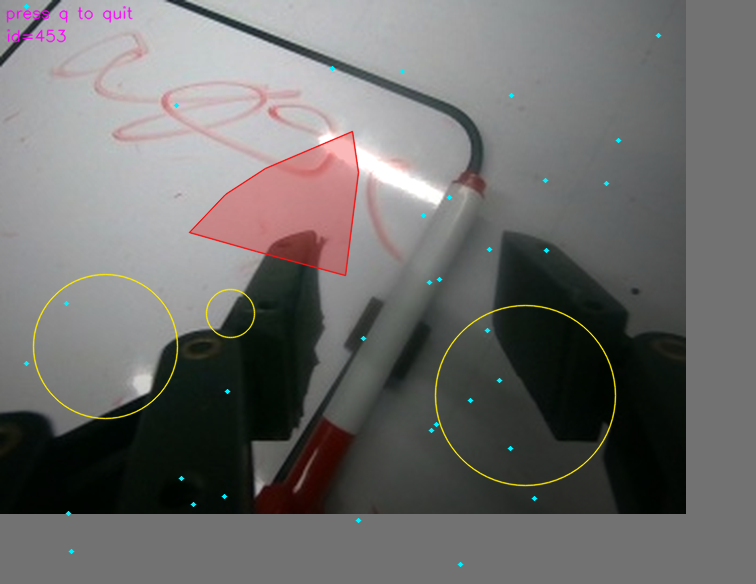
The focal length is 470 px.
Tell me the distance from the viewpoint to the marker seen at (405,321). 129 mm
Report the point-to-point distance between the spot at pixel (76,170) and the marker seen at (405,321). 135 mm
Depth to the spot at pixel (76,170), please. 178 mm
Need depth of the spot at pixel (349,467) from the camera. 125 mm
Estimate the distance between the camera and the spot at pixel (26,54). 207 mm
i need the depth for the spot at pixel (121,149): 176 mm
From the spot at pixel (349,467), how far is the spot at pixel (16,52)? 220 mm
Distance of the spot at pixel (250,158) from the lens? 161 mm
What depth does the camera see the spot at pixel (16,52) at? 209 mm
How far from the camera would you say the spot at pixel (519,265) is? 90 mm
